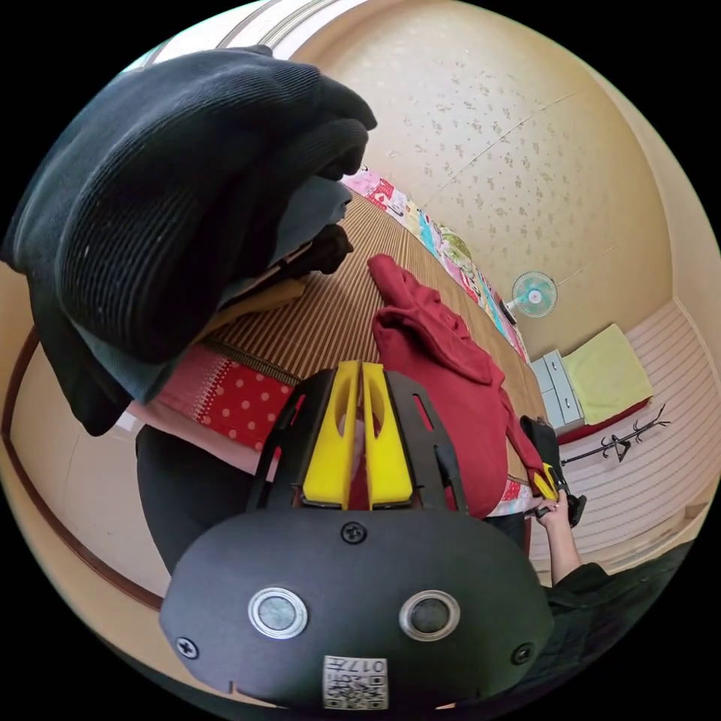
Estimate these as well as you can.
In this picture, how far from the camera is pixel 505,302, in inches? around 85.9 inches
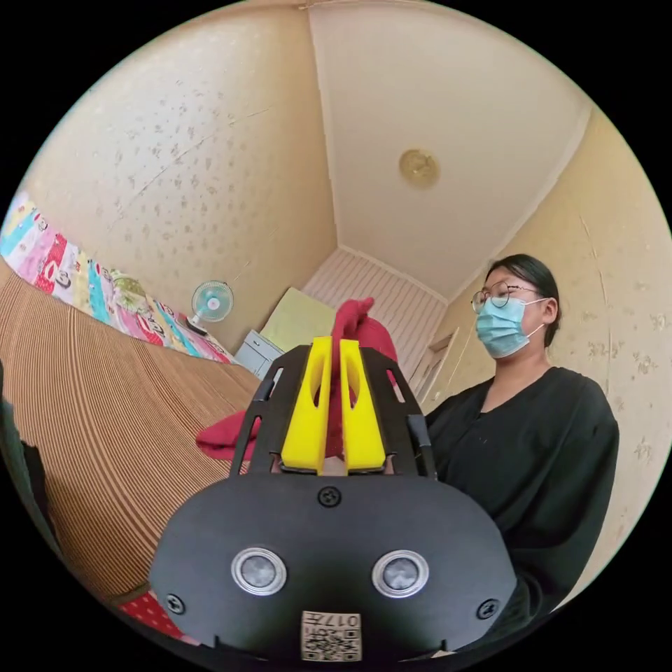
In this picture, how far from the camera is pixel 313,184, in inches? around 105.0 inches
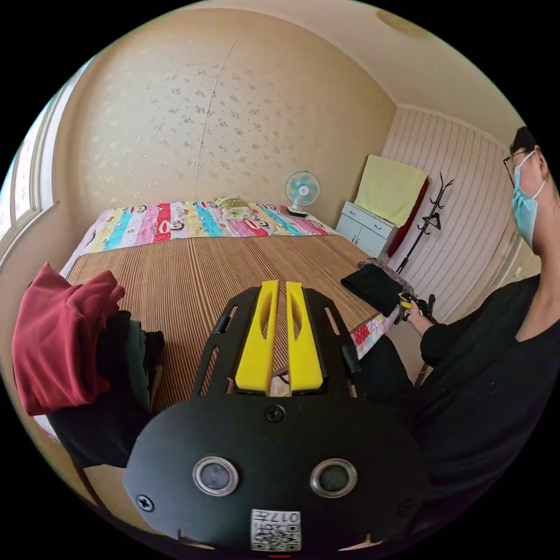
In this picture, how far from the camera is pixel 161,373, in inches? around 14.7 inches
